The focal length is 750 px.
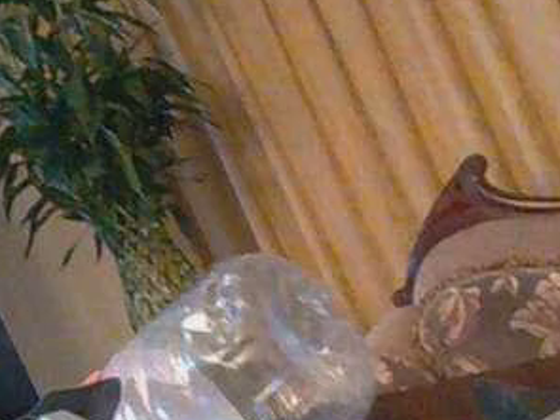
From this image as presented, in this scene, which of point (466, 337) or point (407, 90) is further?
point (407, 90)

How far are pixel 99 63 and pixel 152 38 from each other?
716mm

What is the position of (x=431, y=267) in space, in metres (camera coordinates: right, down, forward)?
(0.386, 0.146, 1.903)

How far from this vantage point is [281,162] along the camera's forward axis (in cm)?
274.2

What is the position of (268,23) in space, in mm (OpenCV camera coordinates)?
(-40, -652, 2618)

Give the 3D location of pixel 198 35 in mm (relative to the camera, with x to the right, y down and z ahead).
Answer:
(-303, -649, 2768)

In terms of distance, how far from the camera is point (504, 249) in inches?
68.99

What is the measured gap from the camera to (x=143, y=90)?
7.067 feet

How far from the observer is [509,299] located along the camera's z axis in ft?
5.196

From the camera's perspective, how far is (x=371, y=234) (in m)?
2.664

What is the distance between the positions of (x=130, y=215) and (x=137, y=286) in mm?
216

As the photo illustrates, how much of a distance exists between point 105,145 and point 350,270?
40.69 inches

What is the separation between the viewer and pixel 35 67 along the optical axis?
2.084m

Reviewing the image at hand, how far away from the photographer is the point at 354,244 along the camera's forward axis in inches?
106.54

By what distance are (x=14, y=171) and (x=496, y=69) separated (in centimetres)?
149.7

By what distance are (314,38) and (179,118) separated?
0.547 m

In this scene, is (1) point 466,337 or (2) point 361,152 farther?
(2) point 361,152

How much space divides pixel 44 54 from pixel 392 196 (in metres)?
1.224

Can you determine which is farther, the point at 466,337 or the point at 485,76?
the point at 485,76

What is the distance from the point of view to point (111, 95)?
84.61 inches

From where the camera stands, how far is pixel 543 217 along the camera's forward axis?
5.800 feet
